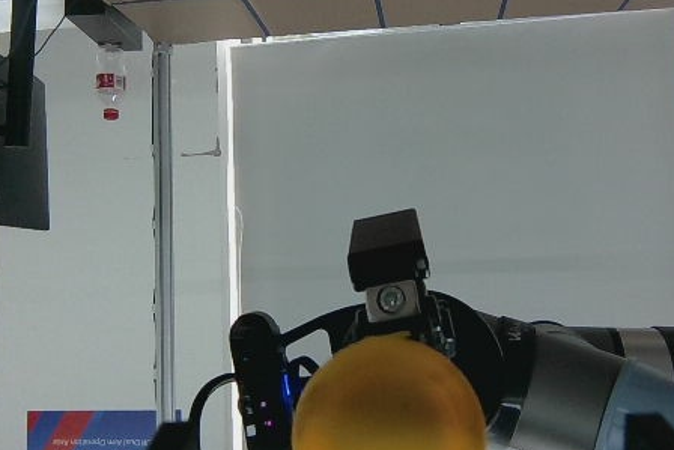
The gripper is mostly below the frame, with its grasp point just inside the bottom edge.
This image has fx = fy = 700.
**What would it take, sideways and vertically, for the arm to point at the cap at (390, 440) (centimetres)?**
Left by 0.1cm, down by 3.6cm.

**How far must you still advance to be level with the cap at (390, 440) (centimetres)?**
About 7.0cm.

